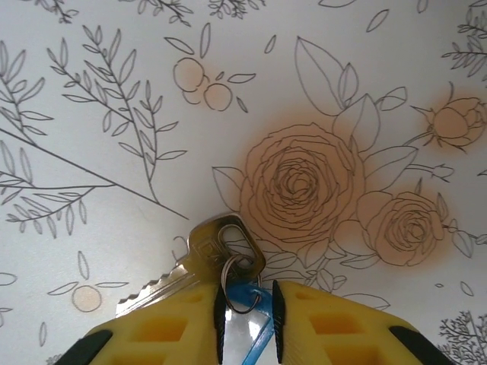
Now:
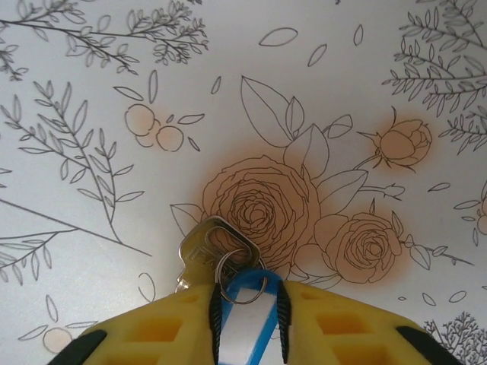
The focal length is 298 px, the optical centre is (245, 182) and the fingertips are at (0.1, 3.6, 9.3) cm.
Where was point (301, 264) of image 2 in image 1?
[340, 240]
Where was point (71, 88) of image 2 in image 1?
[120, 35]
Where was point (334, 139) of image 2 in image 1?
[386, 112]
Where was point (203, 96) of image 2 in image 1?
[256, 55]
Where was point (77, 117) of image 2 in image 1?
[124, 67]
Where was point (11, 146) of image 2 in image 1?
[55, 92]
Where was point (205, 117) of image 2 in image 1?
[256, 77]
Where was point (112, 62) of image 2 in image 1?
[165, 11]
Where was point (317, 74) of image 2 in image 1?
[376, 40]
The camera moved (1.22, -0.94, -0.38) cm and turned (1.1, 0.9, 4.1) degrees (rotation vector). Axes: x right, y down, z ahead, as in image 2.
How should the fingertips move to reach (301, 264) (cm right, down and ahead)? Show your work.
Same point in image 1: (340, 240)
Lens distortion: small
Corrected for the turn = (340, 240) rotated by (-1.1, -0.9, -4.1) degrees = (339, 239)
Disparity in x = 339 - 301 = 38 px
Pixels from centre = 339 - 245 = 94 px
Depth = (focal length * move right - pixels from centre * move ahead) / disparity = (298 * 1.22 - 94 * (-0.38)) / 38 = (363.56 - (-35.72)) / 38 = 399.28 / 38 = 10.5 cm
Right of the camera = (x - centre x) * depth / focal length = (301 - 245) * 10.5 / 298 = 2.0 cm
Down from the camera = (y - centre y) * depth / focal length = (264 - 182) * 10.5 / 298 = 2.9 cm
From the fingertips = (right, down, depth) - fingertips = (2.0, 2.9, 10.5) - (0.1, 3.6, 9.3) = (1.9, -0.7, 1.2) cm
Would the fingertips close on that exact spot? maybe
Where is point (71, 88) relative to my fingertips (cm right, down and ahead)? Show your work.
Same point in image 1: (120, 35)
Lens distortion: small
Corrected for the turn = (120, 35) rotated by (-1.1, -0.9, -4.1) degrees = (106, 50)
Disparity in y = 50 - 88 = -38 px
Pixels from centre = 50 - 182 = -132 px
Depth = (focal length * move down - pixels from centre * move ahead) / disparity = (298 * (-0.94) - (-132) * (-0.38)) / (-38) = (-280.12 - 50.16) / (-38) = -330.28 / (-38) = 8.7 cm
Right of the camera = (x - centre x) * depth / focal length = (71 - 245) * 8.7 / 298 = -5.1 cm
Down from the camera = (y - centre y) * depth / focal length = (88 - 182) * 8.7 / 298 = -2.7 cm
From the fingertips = (right, down, depth) - fingertips = (-5.1, -2.7, 8.7) - (0.1, 3.6, 9.3) = (-5.2, -6.3, -0.6) cm
Would the fingertips close on that exact spot? no
